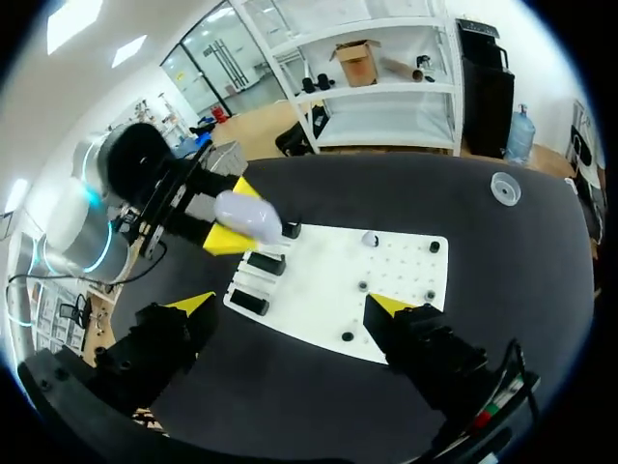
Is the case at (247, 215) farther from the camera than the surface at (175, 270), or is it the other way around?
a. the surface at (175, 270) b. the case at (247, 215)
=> a. the surface at (175, 270)
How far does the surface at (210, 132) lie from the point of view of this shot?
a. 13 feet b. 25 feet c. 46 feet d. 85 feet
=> a. 13 feet
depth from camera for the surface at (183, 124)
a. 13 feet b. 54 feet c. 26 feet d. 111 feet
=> a. 13 feet
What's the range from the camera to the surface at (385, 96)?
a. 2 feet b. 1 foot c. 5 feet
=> c. 5 feet
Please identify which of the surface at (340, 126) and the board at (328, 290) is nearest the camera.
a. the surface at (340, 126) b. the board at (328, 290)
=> b. the board at (328, 290)
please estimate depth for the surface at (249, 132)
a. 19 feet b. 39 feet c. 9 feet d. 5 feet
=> c. 9 feet
